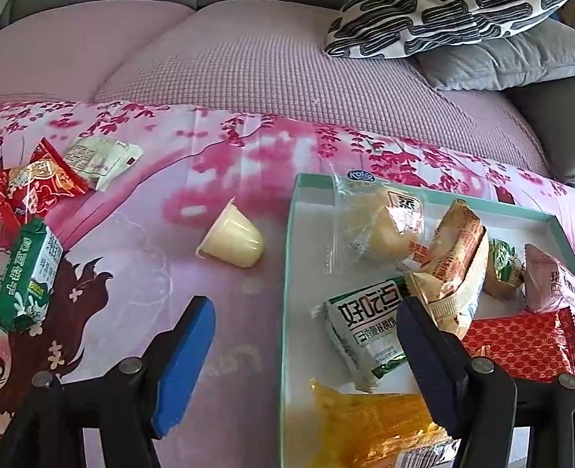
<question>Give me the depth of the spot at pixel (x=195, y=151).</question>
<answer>approx. 28.5 centimetres</answer>
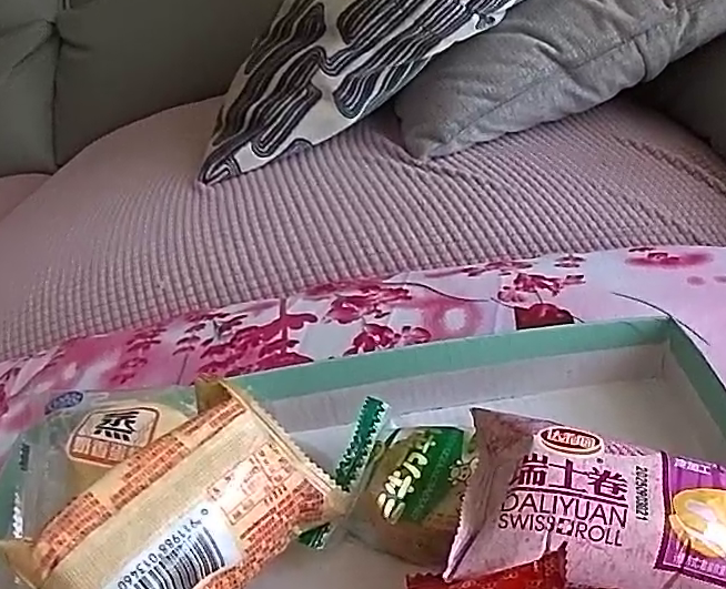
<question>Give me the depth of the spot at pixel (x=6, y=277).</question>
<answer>approx. 51.1 centimetres</answer>
